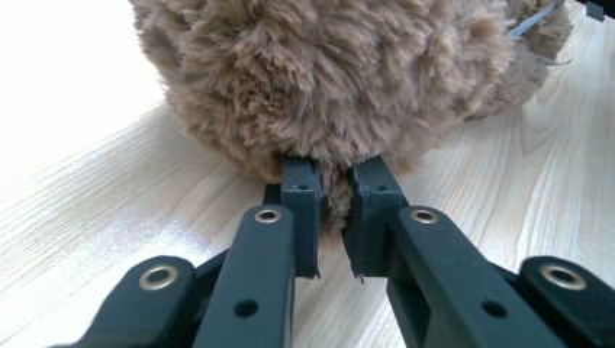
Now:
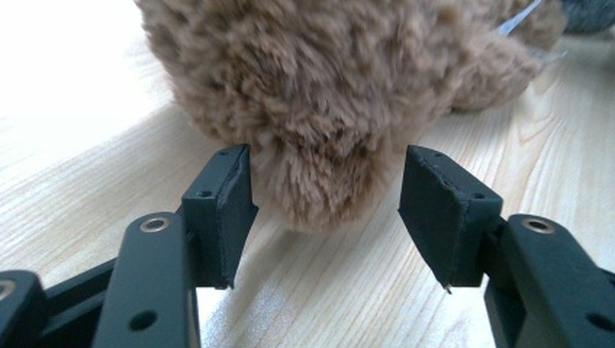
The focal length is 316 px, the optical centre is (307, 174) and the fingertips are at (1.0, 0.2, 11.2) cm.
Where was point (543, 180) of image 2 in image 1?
[546, 195]
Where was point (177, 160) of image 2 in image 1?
[163, 166]
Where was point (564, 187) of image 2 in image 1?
[567, 202]
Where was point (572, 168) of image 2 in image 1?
[574, 183]
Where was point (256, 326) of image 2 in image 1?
out of view
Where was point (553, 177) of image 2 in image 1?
[556, 192]
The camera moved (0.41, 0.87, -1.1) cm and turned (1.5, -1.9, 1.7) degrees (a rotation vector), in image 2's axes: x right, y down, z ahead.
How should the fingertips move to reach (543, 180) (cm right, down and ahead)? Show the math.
Match in image 1: (546, 195)
Lens distortion: small
With the camera's turn undone = (546, 195) rotated by (-1.5, 1.9, -1.7) degrees = (564, 197)
Parallax in x = 564 − 543 = 21 px
Pixels from centre = 564 − 307 = 257 px
Depth = (focal length × move right − pixels from centre × move ahead) ÷ parallax = (316 × 0.41 − 257 × (-1.1)) ÷ 21 = (129.56 − (-282.7)) ÷ 21 = 412.26 ÷ 21 = 19.6 cm
Right of the camera ≈ 14.8 cm
Down from the camera ≈ 0.4 cm
Offset = (right, down, depth) − fingertips = (14.8, 0.4, 19.6) − (1.0, 0.2, 11.2) = (13.8, 0.2, 8.4) cm
Between the fingers? no
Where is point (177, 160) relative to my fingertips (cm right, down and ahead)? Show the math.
Match in image 1: (163, 166)
Lens distortion: small
With the camera's turn undone = (163, 166) rotated by (-1.5, 1.9, -1.7) degrees = (175, 178)
Parallax in y = 178 − 160 = 18 px
Pixels from centre = 178 − 174 = 4 px
Depth = (focal length × move down − pixels from centre × move ahead) ÷ parallax = (316 × 0.87 − 4 × (-1.1)) ÷ 18 = (274.92 − (-4.4)) ÷ 18 = 279.32 ÷ 18 = 15.5 cm
Right of the camera = (x − centre x) × depth ÷ focal length = (177 − 307) × 15.5 ÷ 316 = -6.4 cm
Down from the camera = (y − centre y) × depth ÷ focal length = (160 − 174) × 15.5 ÷ 316 = -0.7 cm
Offset = (right, down, depth) − fingertips = (-6.4, -0.7, 15.5) − (1.0, 0.2, 11.2) = (-7.4, -0.9, 4.3) cm
Between the fingers? no
